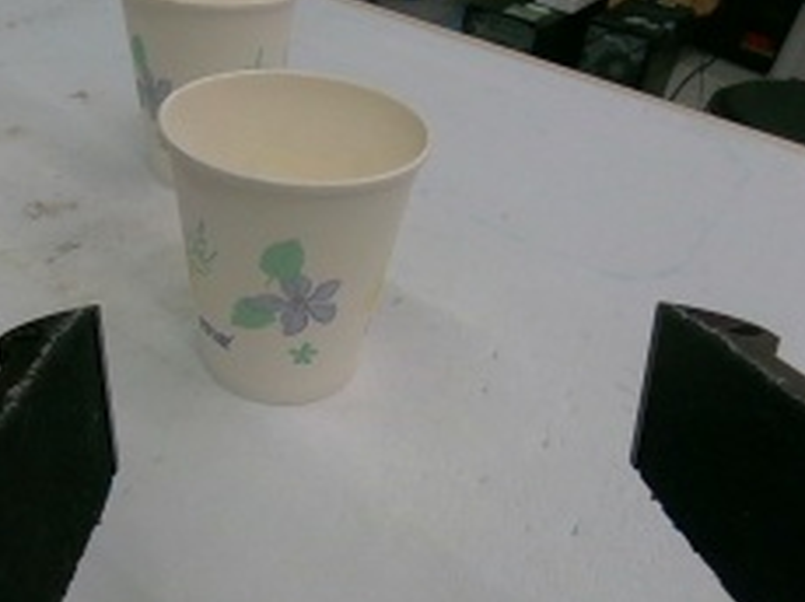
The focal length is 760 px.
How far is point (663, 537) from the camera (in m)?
0.21
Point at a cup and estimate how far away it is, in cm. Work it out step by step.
Pixel: (295, 145)
Edges: (294, 75), (294, 400)
Size in pixels = 400 − 75 = 325 px
True size ≈ 9.7 cm
Distance from the camera = focal length × true size / size in pixels = 760 × 9.7 / 325 = 22.7 cm
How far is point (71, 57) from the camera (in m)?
0.43
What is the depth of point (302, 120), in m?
0.23
